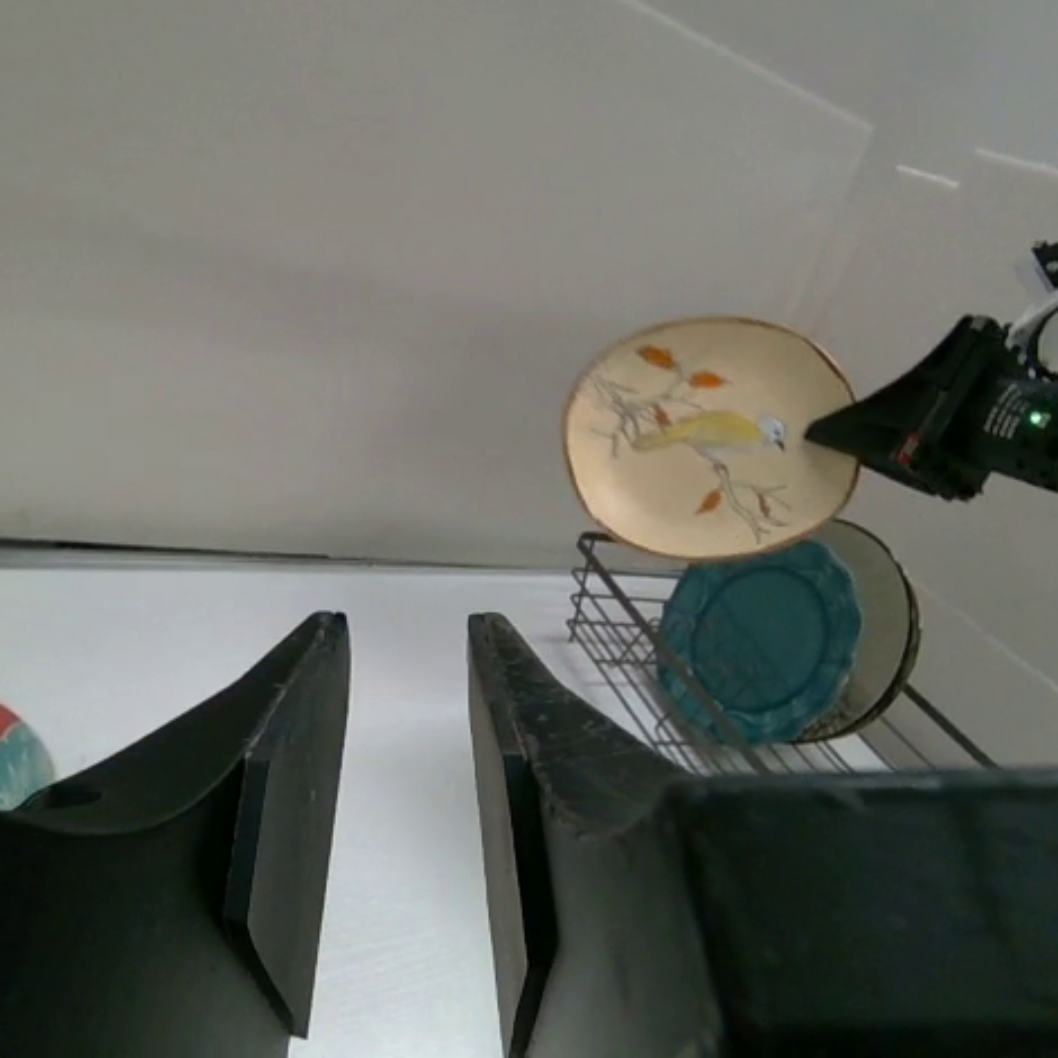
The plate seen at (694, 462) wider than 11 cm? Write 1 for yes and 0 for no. 1
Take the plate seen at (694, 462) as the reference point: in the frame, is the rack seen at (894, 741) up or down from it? Down
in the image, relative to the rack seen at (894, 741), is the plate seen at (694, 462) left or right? Left
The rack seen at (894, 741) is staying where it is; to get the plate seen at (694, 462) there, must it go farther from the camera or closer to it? Farther
